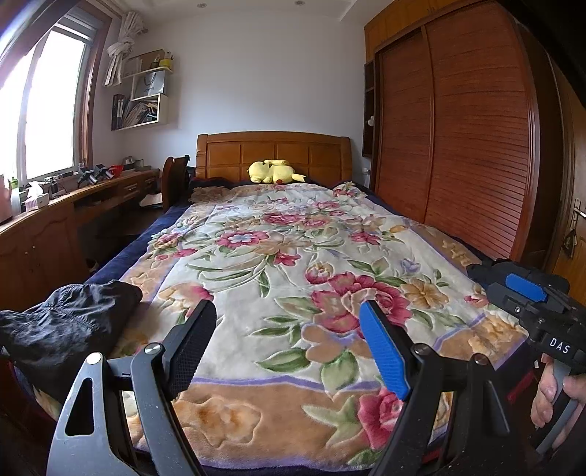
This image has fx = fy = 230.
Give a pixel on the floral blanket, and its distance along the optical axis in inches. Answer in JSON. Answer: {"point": [278, 256], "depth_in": 30}
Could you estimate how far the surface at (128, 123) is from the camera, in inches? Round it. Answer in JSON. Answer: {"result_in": 56}
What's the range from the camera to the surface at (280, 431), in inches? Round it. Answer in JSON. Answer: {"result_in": 9}
